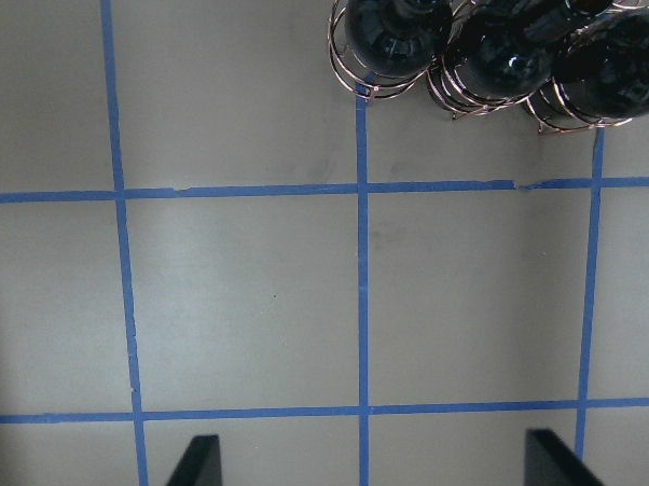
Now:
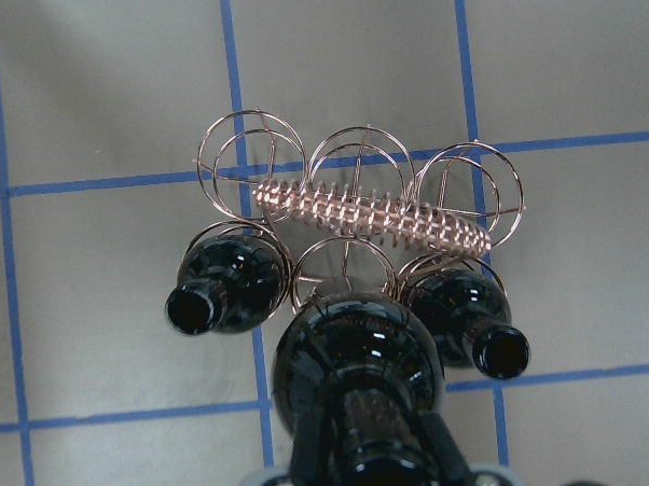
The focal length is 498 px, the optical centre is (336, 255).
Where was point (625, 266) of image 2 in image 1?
out of view
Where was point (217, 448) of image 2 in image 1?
[313, 228]
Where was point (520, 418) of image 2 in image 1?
[614, 220]
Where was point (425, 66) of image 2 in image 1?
out of view
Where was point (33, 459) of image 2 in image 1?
[129, 227]
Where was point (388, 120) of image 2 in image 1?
out of view
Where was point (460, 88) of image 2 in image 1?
out of view
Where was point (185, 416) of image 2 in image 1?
[284, 194]
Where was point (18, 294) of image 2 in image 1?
[115, 54]
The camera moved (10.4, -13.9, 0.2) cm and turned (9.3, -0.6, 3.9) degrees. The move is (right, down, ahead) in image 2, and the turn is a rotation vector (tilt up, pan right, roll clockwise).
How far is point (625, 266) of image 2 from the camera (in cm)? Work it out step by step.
Same point in image 1: out of view, so can't triangulate
Depth ≈ 50.8 cm
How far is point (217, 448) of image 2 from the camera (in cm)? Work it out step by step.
Same point in image 1: (313, 228)
Lens distortion: small
Corrected for the turn = (313, 228) rotated by (-9.3, 0.6, -3.9) degrees = (319, 310)
Disparity in y = 310 - 448 = -138 px
Pixels from centre = 310 - 255 = 55 px
Depth = (focal length · move down - pixels from centre · move ahead) / disparity = (498 · (-13.9) - 55 · 0.2) / (-138) = (-6922.2 - 11) / (-138) = -6933.2 / (-138) = 50.2 cm
